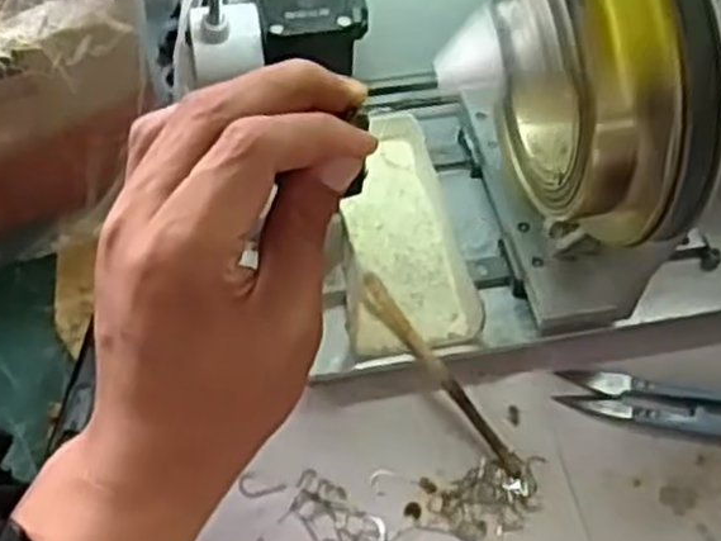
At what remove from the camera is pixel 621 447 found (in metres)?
0.433

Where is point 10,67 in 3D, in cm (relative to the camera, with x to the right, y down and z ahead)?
(-15.1, -8.7, 39.7)

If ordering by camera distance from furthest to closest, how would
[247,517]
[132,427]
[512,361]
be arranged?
[512,361]
[247,517]
[132,427]

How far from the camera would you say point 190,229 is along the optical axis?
290mm

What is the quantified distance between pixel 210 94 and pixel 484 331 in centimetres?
18.8

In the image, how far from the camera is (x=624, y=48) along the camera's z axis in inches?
11.27

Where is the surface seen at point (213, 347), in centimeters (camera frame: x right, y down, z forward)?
(-4.7, 2.5, 30.5)

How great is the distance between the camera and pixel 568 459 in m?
0.429

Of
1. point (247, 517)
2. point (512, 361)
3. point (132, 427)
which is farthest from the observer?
point (512, 361)

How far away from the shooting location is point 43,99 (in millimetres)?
415

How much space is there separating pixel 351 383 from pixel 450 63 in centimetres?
17.8

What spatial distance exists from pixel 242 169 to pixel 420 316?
0.168 metres

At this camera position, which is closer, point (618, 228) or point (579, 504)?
point (618, 228)

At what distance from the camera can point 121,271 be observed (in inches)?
11.94

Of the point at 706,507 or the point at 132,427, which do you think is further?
the point at 706,507

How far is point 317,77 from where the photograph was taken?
323mm

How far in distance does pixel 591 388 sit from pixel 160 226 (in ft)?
0.775

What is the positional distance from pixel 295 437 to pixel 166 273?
16.2 cm

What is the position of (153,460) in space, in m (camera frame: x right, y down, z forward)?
(-0.068, 0.062, 0.315)

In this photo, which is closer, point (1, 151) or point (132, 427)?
point (132, 427)

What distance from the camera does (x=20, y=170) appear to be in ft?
1.406

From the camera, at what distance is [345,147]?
32.8cm

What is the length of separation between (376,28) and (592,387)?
0.678ft
